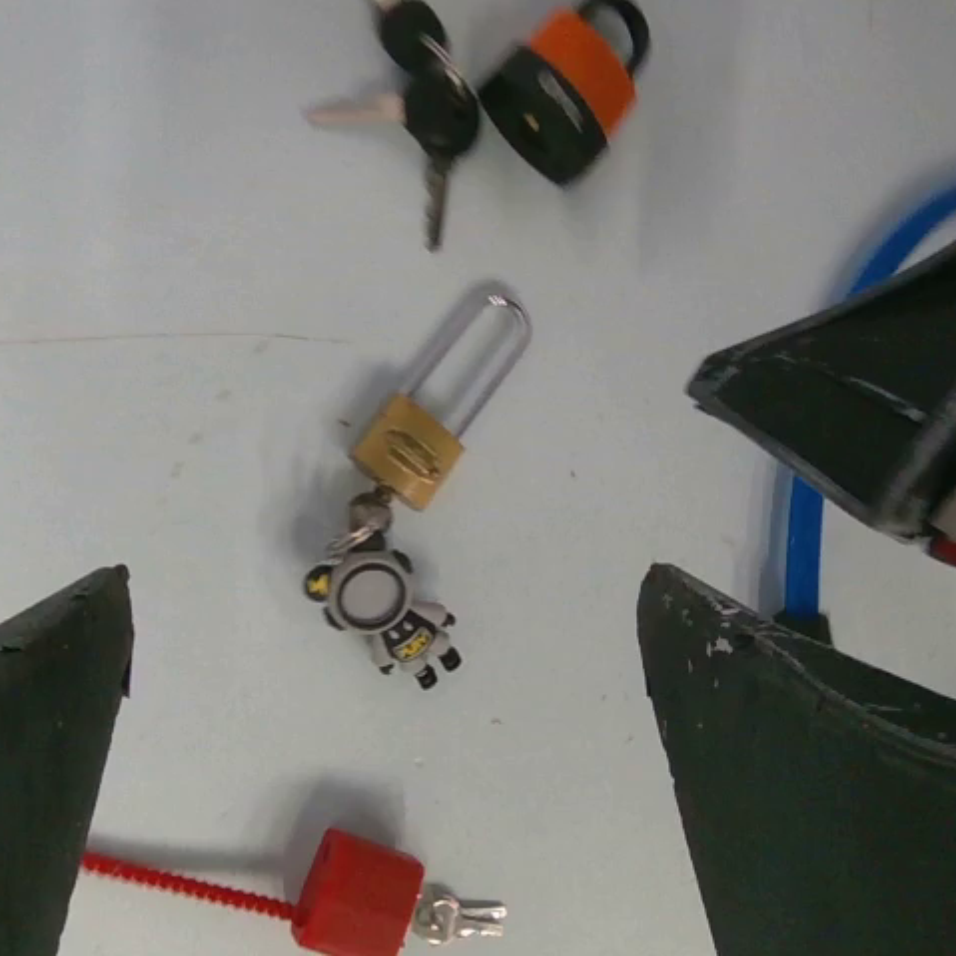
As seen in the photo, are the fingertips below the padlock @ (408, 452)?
yes
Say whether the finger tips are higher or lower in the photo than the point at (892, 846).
higher
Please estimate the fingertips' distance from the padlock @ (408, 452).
124 millimeters
